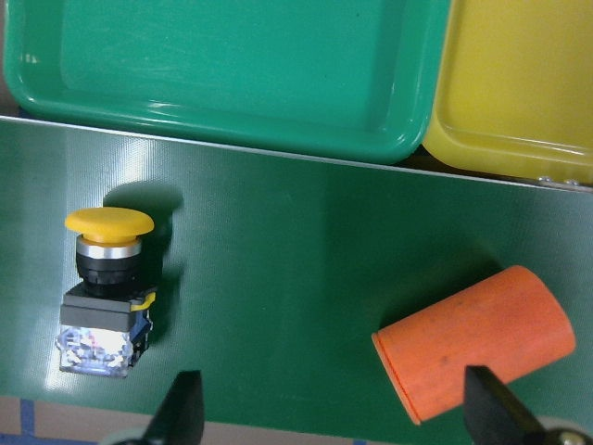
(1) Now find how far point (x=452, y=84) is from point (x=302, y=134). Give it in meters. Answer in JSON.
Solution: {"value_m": 0.102}
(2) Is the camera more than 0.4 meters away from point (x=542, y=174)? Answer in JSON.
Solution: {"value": false}
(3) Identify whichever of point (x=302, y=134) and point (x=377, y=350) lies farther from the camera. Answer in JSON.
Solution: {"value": "point (x=302, y=134)"}
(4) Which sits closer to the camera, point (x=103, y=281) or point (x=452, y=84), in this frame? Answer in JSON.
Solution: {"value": "point (x=103, y=281)"}
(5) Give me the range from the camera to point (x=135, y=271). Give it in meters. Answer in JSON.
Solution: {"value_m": 0.212}
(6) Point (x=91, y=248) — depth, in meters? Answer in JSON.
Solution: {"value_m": 0.196}
